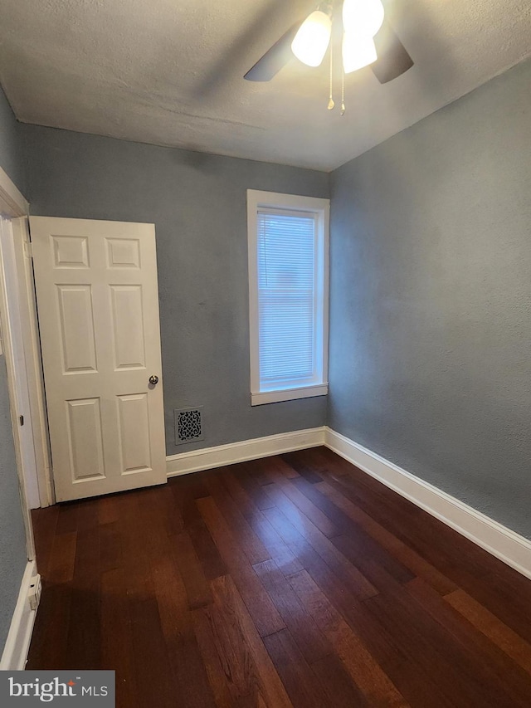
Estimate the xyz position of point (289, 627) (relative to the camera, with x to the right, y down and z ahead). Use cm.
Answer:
(11, 124, 161)

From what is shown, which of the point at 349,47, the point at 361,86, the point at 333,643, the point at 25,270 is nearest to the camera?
the point at 349,47

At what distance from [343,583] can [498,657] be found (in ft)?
2.22

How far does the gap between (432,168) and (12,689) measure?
3235mm

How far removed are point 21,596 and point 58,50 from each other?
8.18 ft

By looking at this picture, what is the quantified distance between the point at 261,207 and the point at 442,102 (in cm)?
150

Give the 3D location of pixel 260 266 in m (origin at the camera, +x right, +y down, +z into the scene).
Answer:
(-0.04, -0.79, 3.19)

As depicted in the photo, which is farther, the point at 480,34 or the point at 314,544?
the point at 314,544

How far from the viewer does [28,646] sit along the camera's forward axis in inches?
59.1

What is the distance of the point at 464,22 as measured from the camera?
1.51m

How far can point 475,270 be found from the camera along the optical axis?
2.07 m

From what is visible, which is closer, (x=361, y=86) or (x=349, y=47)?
(x=349, y=47)

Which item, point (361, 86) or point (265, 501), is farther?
point (265, 501)

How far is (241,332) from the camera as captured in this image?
3.14 metres

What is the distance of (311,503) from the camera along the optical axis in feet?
8.51

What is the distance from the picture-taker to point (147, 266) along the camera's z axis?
2.64m

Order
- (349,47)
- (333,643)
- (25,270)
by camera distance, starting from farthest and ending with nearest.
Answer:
(25,270)
(333,643)
(349,47)

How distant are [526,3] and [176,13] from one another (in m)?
1.40

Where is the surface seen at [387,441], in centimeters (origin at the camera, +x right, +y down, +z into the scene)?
(97, 70, 283)

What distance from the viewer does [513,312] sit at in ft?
6.23

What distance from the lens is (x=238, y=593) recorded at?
1792 mm

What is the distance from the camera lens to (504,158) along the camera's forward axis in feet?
6.20

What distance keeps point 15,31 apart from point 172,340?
1.90m
